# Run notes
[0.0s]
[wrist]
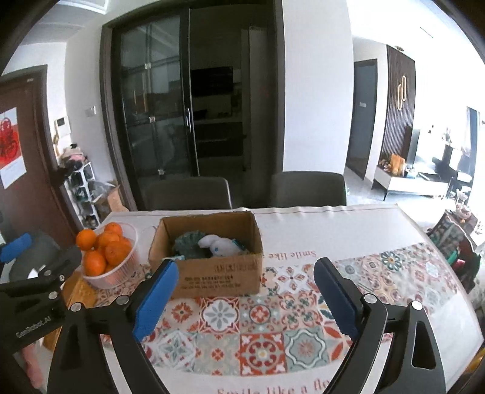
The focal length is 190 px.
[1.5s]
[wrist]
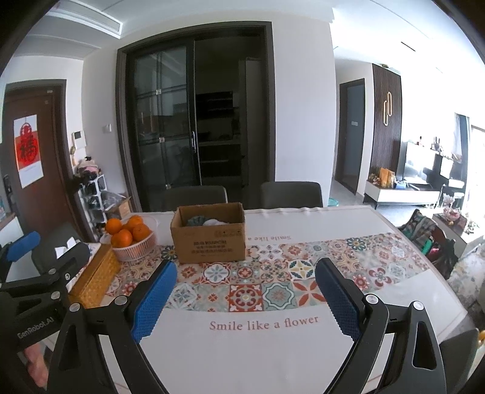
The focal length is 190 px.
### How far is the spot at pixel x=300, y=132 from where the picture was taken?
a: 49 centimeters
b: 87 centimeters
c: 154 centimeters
c: 154 centimeters

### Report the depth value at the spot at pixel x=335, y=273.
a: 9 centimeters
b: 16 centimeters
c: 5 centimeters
a: 9 centimeters

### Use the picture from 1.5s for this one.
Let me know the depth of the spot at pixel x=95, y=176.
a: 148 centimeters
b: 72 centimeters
a: 148 centimeters

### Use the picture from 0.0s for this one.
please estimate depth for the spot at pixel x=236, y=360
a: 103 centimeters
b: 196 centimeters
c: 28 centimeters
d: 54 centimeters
c: 28 centimeters

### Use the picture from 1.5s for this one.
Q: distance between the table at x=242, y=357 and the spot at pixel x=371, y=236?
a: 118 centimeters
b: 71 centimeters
b: 71 centimeters

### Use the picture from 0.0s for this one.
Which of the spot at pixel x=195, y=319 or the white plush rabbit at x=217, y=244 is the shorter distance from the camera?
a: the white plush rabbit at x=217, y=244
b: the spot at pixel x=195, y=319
b: the spot at pixel x=195, y=319

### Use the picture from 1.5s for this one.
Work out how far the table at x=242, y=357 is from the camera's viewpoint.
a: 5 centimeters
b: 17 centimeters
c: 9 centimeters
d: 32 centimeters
d: 32 centimeters

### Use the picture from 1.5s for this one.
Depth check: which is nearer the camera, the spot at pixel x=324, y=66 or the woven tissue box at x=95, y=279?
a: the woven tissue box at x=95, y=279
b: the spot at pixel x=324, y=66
a: the woven tissue box at x=95, y=279

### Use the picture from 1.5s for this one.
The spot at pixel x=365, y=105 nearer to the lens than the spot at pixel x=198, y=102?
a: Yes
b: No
a: Yes

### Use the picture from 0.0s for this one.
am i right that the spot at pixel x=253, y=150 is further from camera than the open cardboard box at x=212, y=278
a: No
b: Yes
b: Yes

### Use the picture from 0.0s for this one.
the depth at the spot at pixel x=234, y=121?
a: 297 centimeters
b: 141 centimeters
a: 297 centimeters

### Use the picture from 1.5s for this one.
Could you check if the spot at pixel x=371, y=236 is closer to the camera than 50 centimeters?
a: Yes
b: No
b: No

